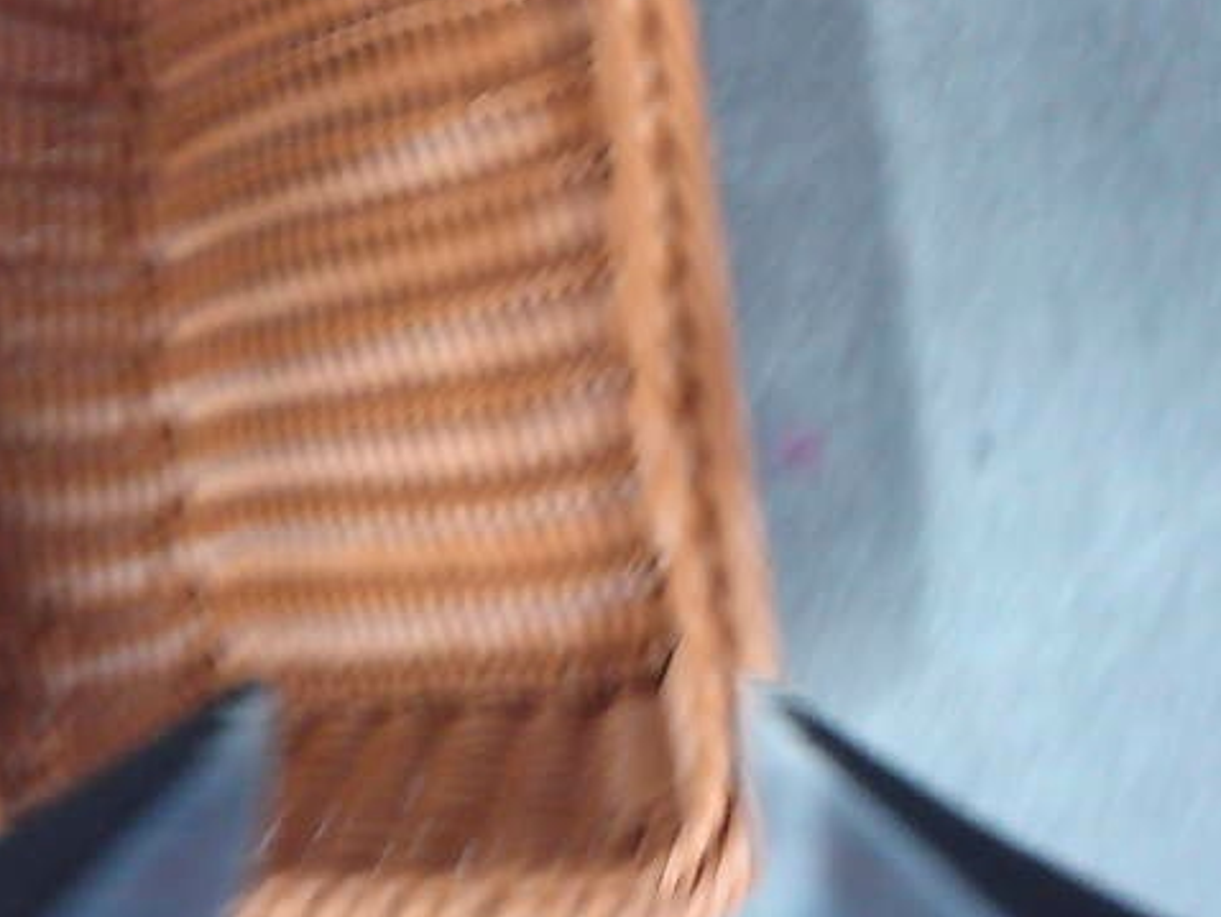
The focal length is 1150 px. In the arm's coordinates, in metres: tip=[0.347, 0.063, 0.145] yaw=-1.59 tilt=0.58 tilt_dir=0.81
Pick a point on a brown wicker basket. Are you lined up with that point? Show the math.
Brown wicker basket: at (310, 203)
Spot straight below the gripper: (524, 709)
Error right in the image ≈ -0.117 m
Error up in the image ≈ 0.097 m
Image right, in the arm's axes = (cos(yaw), sin(yaw)) = (cos(-1.59), sin(-1.59)) = (-0.019, -1.000)
Image up, in the arm's axes = (-sin(yaw), cos(yaw)) = (1.000, -0.019)
Move = error right × image right + error up × image up = -0.117 × (-0.019, -1.000) + 0.097 × (1.000, -0.019) = (0.099, 0.115) m
New position = tip + move = (0.347, 0.063) + (0.099, 0.115) = (0.446, 0.178) m
Length of the move = √(0.099² + 0.115²) = 0.152 m
Lined up (within 0.02 m)? 0.152 ≥ 0.02, so no
